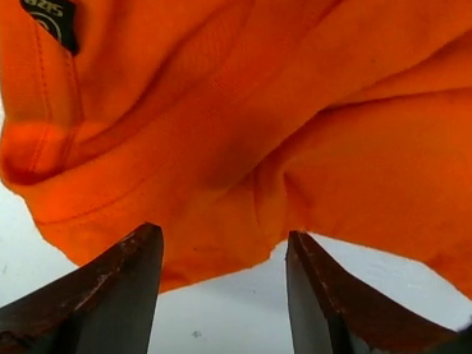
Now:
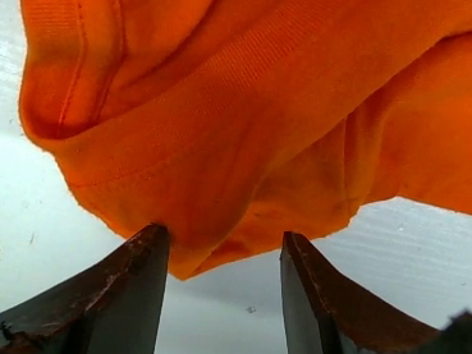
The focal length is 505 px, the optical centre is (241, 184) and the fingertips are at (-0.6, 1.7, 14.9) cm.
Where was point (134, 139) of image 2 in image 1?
[88, 186]
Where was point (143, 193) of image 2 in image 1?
[99, 229]
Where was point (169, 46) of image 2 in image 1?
[118, 113]
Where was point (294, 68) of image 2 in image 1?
[220, 128]
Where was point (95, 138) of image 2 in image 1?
[59, 183]
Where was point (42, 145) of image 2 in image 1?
[15, 189]
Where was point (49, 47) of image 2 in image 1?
[21, 114]
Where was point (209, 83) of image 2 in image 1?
[152, 140]
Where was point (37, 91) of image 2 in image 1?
[12, 146]
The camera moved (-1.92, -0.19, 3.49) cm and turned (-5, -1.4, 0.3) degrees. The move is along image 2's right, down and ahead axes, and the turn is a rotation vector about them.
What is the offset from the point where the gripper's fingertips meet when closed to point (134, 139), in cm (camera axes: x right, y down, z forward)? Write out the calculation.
In image 1: (88, 186)
Lens distortion: small
Corrected for the turn = (88, 186) rotated by (5, 1.4, -0.3) degrees = (101, 143)
Shift in x = 101 - 134 = -33 px
Pixels from centre = 101 - 241 = -140 px
Depth = (focal length · move right - pixels from centre · move ahead) / shift = (505 · (-1.92) - (-140) · 3.49) / (-33) = (-969.6 - (-488.6)) / (-33) = -481 / (-33) = 14.6 cm
Right of the camera = (x - centre x) · depth / focal length = (134 - 241) · 14.6 / 505 = -3.1 cm
Down from the camera = (y - centre y) · depth / focal length = (139 - 184) · 14.6 / 505 = -1.3 cm
Offset = (right, down, depth) - fingertips = (-3.1, -1.3, 14.6) - (-0.6, 1.7, 14.9) = (-2.5, -3.0, -0.3) cm
If I closed now, would that point be between the fingertips? no
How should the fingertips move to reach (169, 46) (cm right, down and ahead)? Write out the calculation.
In image 1: (118, 113)
Lens distortion: small
Corrected for the turn = (118, 113) rotated by (5, 1.4, -0.3) degrees = (129, 69)
Shift in x = 129 - 169 = -40 px
Pixels from centre = 129 - 241 = -112 px
Depth = (focal length · move right - pixels from centre · move ahead) / shift = (505 · (-1.92) - (-112) · 3.49) / (-40) = (-969.6 - (-390.88)) / (-40) = -578.72 / (-40) = 14.5 cm
Right of the camera = (x - centre x) · depth / focal length = (169 - 241) · 14.5 / 505 = -2.1 cm
Down from the camera = (y - centre y) · depth / focal length = (46 - 184) · 14.5 / 505 = -4.0 cm
Offset = (right, down, depth) - fingertips = (-2.1, -4.0, 14.5) - (-0.6, 1.7, 14.9) = (-1.5, -5.7, -0.4) cm
If I closed now, would that point be between the fingertips? no
